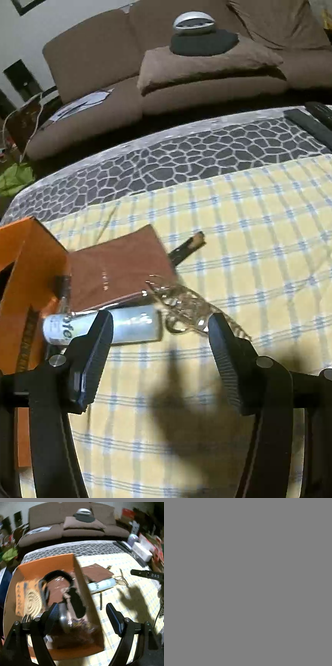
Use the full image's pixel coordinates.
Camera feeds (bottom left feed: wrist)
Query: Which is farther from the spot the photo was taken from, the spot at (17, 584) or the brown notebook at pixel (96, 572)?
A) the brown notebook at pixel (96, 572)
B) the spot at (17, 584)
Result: A
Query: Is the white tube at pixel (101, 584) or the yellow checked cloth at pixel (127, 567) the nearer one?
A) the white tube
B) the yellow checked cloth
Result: A
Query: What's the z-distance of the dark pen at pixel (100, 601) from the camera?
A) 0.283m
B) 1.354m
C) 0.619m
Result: A
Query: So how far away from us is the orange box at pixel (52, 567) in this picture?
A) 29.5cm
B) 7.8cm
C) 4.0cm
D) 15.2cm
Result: A
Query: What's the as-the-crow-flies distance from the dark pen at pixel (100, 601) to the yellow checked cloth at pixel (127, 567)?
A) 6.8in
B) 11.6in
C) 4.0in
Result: B
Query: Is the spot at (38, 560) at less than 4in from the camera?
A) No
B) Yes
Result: A
